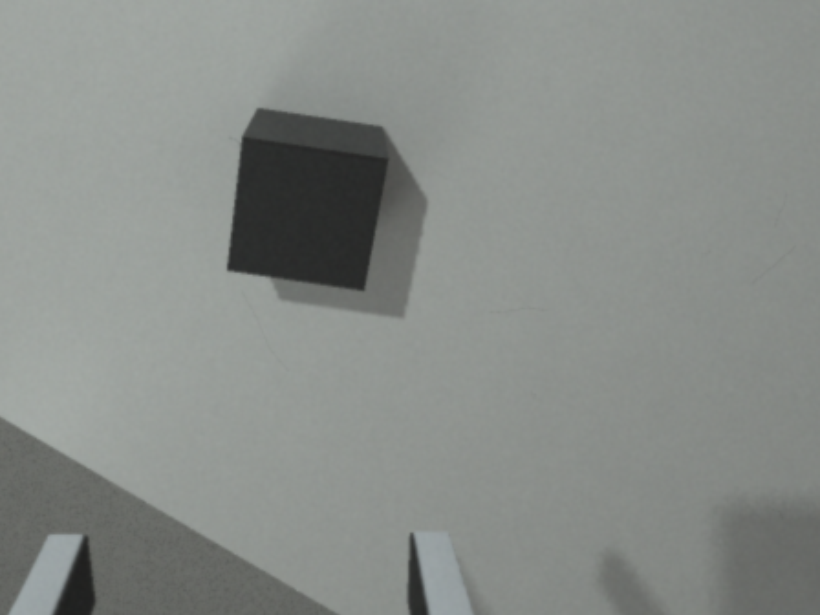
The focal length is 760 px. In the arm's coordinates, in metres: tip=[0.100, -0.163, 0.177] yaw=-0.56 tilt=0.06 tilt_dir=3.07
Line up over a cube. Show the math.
Cube: pixel (308, 198)
Spot straight below the gripper: (305, 210)
Error right in the picture ≈ 0.001 m
Error up in the picture ≈ 0.004 m
Picture right, in the arm's axes = (cos(yaw), sin(yaw)) = (cos(-0.56), sin(-0.56)) = (0.847, -0.531)
Picture up, in the arm's axes = (-sin(yaw), cos(yaw)) = (0.531, 0.847)
Move = error right × picture right + error up × picture up = 0.001 × (0.847, -0.531) + 0.004 × (0.531, 0.847) = (0.003, 0.003) m
Target = tip + move = (0.100, -0.163) + (0.003, 0.003) = (0.103, -0.160) m
Distance to move = √(0.003² + 0.003²) = 0.004 m
Lined up before moving (within 0.02 m)? 0.004 < 0.02, so yes
